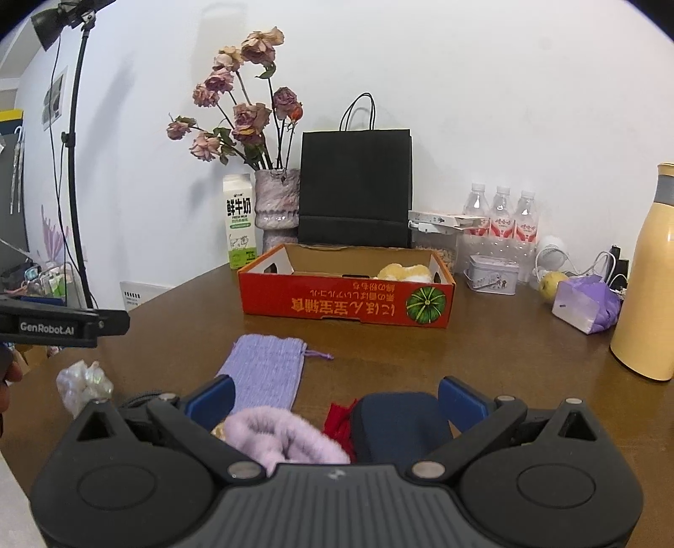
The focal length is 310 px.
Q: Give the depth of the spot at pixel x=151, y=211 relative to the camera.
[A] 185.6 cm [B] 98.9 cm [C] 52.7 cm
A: [B] 98.9 cm
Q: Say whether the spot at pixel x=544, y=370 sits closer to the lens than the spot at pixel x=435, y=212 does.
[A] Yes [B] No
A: [A] Yes
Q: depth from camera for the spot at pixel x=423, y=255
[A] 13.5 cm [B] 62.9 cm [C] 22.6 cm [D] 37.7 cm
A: [B] 62.9 cm
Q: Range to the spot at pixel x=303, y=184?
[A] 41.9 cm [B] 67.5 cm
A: [B] 67.5 cm
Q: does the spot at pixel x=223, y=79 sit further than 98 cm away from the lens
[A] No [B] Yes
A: [A] No
